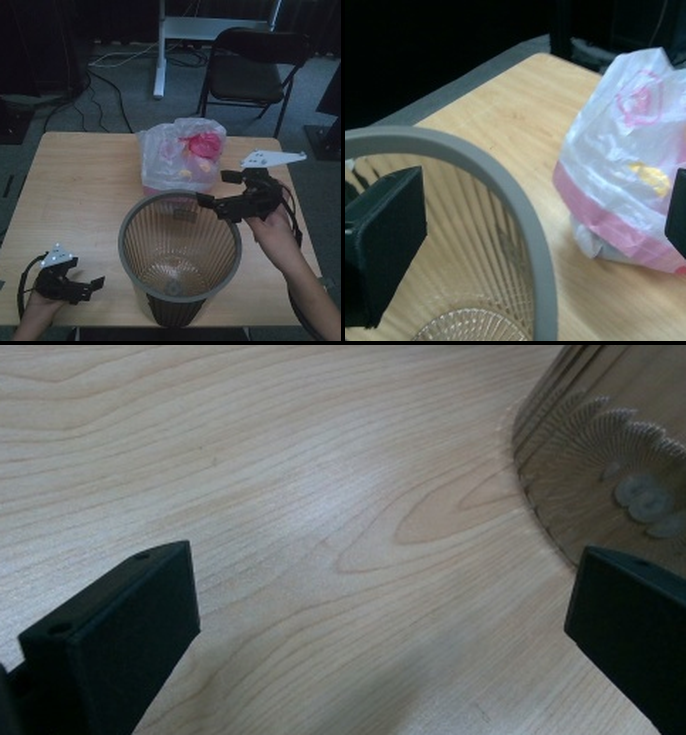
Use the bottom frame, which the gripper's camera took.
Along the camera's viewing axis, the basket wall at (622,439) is fourteen centimetres out.
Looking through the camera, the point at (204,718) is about ten centimetres away.
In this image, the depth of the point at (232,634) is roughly twelve centimetres.
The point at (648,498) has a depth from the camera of thirteen centimetres.
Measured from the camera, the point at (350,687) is twelve centimetres away.
